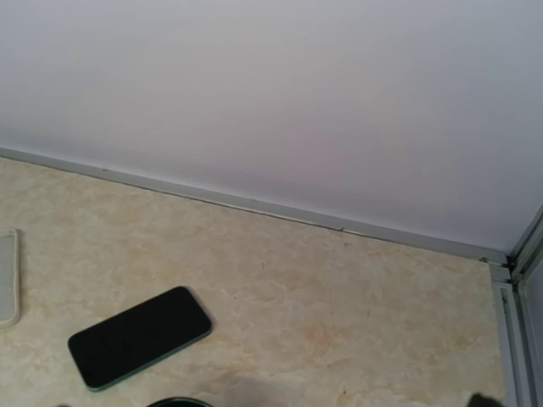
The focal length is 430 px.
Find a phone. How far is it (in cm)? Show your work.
Position in the image: (140, 337)
Endpoints: (77, 367), (200, 306)
Span in the image = √((200 − 77)² + (367 − 306)²) = 137 px
Real span ≈ 14.6 cm
Distance from the camera = focal length × real span / span in the image = 430 × 14.6 / 137 = 45.8 cm
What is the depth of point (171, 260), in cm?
52.6
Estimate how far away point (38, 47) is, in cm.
54.7
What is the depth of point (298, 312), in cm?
48.4
